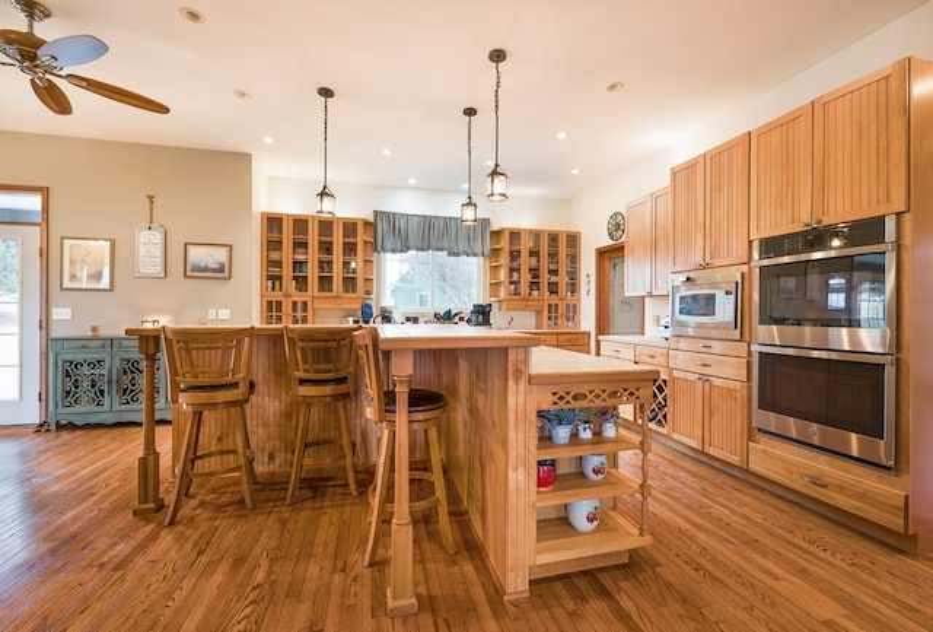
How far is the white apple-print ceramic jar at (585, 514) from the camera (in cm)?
189.0
